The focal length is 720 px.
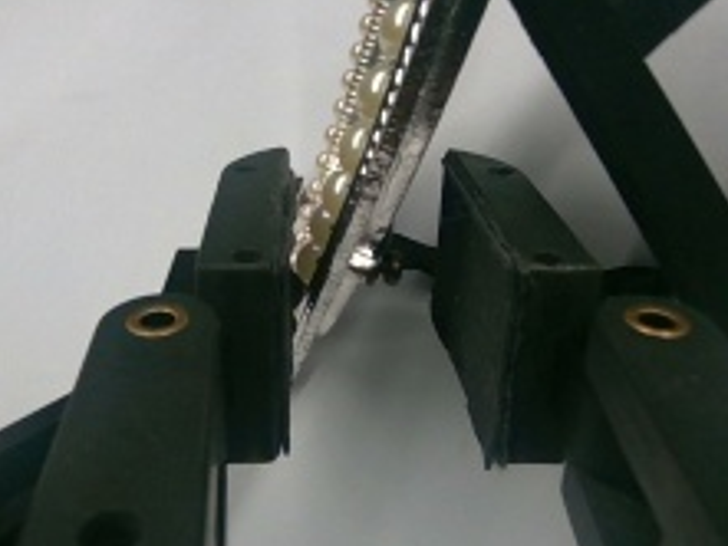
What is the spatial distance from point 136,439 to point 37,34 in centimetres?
31.5

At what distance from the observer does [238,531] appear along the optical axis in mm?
167

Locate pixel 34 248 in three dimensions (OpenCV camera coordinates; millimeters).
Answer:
(-110, -8, 232)

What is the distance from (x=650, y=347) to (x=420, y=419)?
0.112 m

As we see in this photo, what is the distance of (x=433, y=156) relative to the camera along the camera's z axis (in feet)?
0.780

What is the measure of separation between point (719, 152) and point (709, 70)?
0.041m

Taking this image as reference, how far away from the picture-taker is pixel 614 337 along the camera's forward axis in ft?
0.245

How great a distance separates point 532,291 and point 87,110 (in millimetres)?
243

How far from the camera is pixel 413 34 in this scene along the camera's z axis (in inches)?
3.50

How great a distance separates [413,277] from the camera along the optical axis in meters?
0.208

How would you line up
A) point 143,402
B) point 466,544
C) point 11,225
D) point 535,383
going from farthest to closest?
point 11,225, point 466,544, point 535,383, point 143,402

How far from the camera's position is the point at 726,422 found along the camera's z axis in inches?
2.49

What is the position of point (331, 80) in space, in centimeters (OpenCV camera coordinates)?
(-1.3, -7.3, 26.9)

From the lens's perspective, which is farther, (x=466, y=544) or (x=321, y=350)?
(x=321, y=350)

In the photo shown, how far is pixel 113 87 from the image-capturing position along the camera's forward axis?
0.283 m

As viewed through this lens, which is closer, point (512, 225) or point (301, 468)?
point (512, 225)

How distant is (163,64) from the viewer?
0.945 feet

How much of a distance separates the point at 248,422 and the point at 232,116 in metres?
0.195

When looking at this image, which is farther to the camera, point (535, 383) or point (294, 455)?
point (294, 455)

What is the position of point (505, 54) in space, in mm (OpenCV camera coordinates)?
(52, -81, 266)

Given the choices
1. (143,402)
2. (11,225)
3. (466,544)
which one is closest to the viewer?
(143,402)

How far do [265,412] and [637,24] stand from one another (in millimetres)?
137

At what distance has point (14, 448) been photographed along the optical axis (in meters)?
0.066
